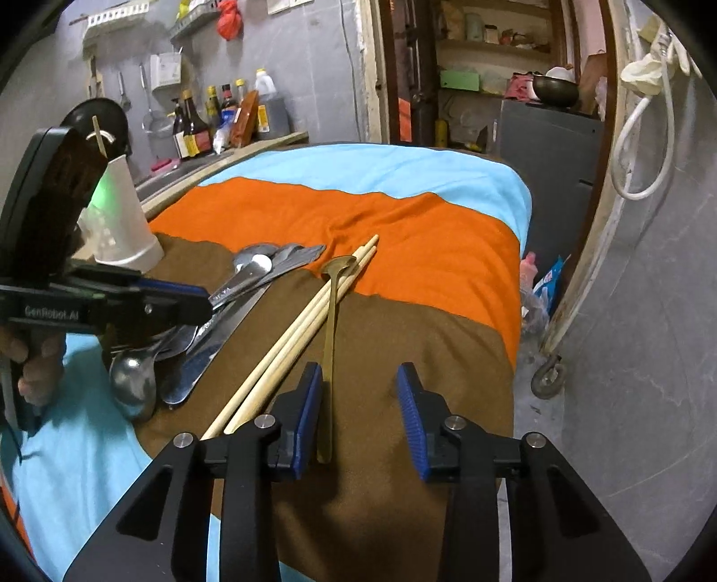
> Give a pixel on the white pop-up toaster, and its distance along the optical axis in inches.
I don't see a white pop-up toaster.
